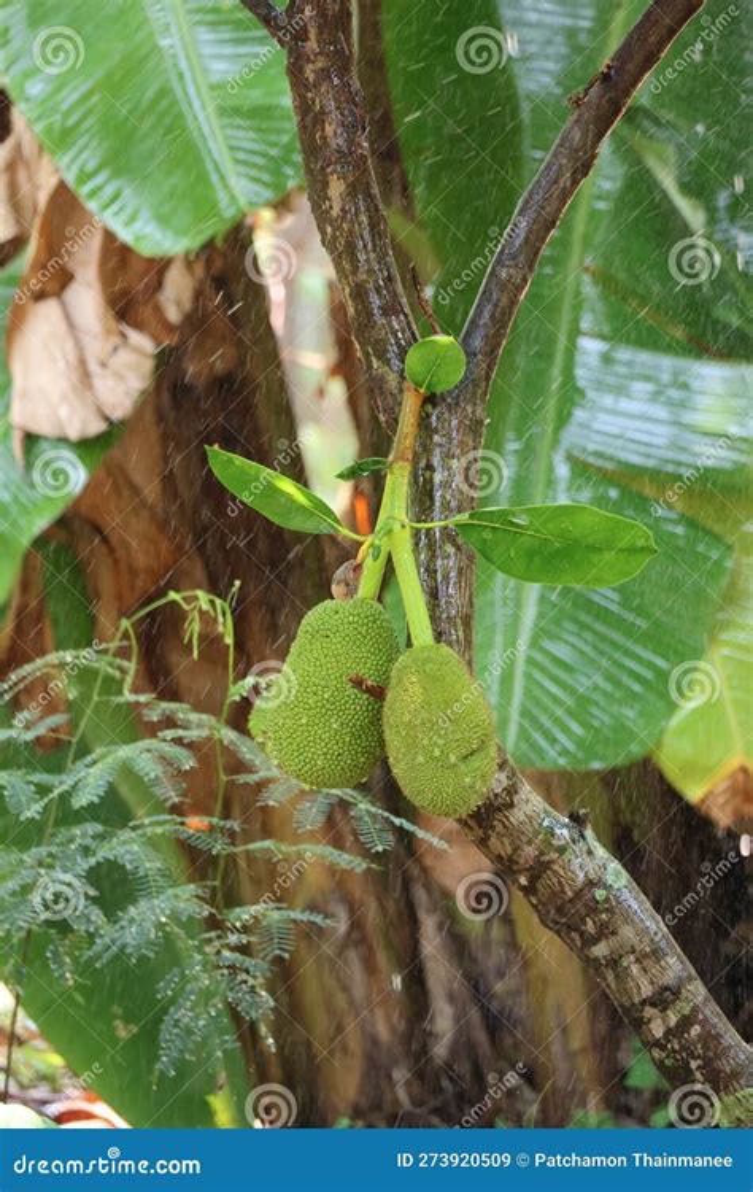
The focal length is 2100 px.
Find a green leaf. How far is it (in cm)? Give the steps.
Pixel: (558, 544)
Opposite edges: (458, 533), (655, 553)
Apparent size = sqrt((655 - 458)^2 + (553 - 533)^2) = 198 px
Actual size: about 12.6 cm
Distance = focal length * actual size / apparent size = 2100 * 12.6 / 198 = 133.6 cm
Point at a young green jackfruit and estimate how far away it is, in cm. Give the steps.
Pixel: (328, 696)
Opposite edges: (302, 781), (359, 598)
Apparent size = sqrt((359 - 302)^2 + (781 - 598)^2) = 192 px
Actual size: about 11.8 cm
Distance = focal length * actual size / apparent size = 2100 * 11.8 / 192 = 129.1 cm
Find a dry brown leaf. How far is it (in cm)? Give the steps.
Pixel: (88, 325)
Opposite edges: (65, 436), (100, 223)
Apparent size = sqrt((100 - 65)^2 + (436 - 223)^2) = 216 px
Actual size: about 19.4 cm
Distance = focal length * actual size / apparent size = 2100 * 19.4 / 216 = 188.6 cm
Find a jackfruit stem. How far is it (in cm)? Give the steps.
Pixel: (401, 525)
Opposite edges: (407, 382), (413, 642)
Apparent size = sqrt((413 - 407)^2 + (642 - 382)^2) = 260 px
Actual size: about 16.3 cm
Distance = focal length * actual size / apparent size = 2100 * 16.3 / 260 = 131.7 cm
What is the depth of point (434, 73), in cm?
189.1
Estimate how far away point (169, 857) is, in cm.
183.0
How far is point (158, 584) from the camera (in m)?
1.864
